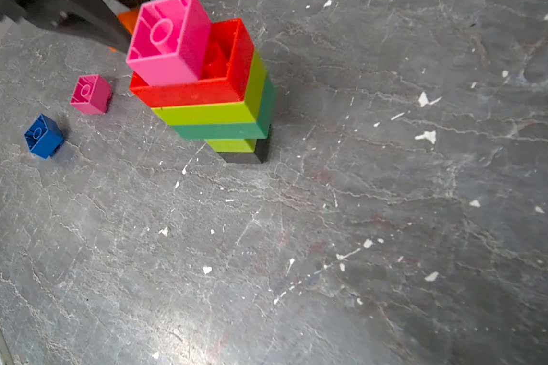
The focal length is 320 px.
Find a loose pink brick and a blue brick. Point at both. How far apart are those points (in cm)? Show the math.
Loose pink brick: pixel (91, 93), depth ≈ 33.8 cm
Blue brick: pixel (43, 136), depth ≈ 35.2 cm
Offset in the image plane ≈ 7.0 cm
Depth offset = 35.2 - 33.8 = 1.4 cm
Straight-line distance = sqrt(offset in the image plane^2 + depth offset^2) = sqrt(7.0^2 + 1.4^2) = 7.1 cm
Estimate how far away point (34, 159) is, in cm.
38.8
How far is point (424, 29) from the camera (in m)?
0.220
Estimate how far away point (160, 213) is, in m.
0.280
